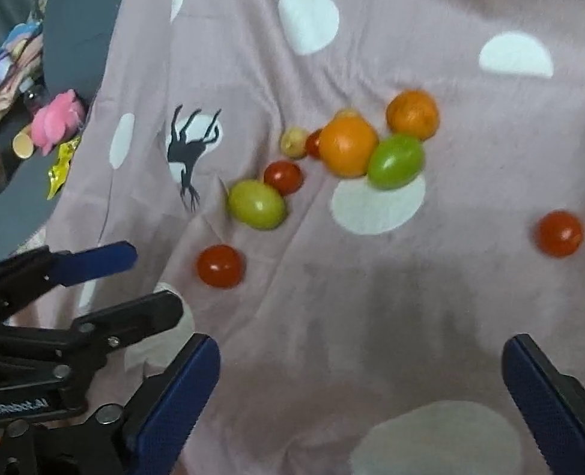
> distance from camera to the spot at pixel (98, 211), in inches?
15.8 inches
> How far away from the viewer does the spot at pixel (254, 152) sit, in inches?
11.7 inches
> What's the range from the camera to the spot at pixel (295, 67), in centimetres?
31.9 centimetres
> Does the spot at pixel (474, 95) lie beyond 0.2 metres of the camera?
yes
